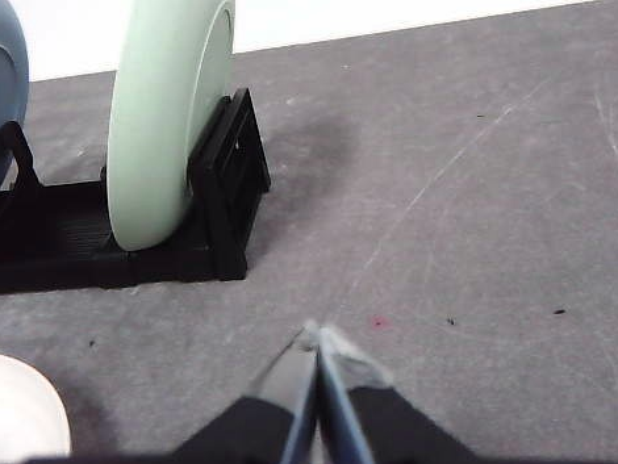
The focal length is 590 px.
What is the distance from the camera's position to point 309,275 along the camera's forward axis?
35.4cm

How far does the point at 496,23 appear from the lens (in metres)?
0.696

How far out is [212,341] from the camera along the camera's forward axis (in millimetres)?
319

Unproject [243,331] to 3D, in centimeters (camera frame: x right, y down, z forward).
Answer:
(-3.5, 5.4, 32.2)

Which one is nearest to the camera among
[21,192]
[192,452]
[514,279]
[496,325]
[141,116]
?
[192,452]

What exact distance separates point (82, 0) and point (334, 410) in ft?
2.555

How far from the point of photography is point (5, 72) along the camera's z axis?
1.329 ft

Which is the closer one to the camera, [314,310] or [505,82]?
[314,310]

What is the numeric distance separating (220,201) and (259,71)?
390 millimetres

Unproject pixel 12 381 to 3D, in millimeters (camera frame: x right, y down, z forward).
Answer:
(-141, 71, 286)

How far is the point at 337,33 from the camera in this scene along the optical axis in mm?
756

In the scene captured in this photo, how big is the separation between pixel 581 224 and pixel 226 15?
0.242 m

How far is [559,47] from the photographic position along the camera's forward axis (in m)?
0.594

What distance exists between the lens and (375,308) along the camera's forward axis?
0.319 m

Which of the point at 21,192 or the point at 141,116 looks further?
the point at 21,192

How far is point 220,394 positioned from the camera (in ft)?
0.943

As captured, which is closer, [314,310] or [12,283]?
[314,310]

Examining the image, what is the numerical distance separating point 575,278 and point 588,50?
0.355 m

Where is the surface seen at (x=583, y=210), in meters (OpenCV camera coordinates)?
(0.167, -0.013, 0.360)

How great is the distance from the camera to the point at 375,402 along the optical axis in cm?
9.4

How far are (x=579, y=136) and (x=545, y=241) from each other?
13.9 centimetres

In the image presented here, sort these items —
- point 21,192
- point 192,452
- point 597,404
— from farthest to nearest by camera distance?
point 21,192, point 597,404, point 192,452

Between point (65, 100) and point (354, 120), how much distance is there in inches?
15.02
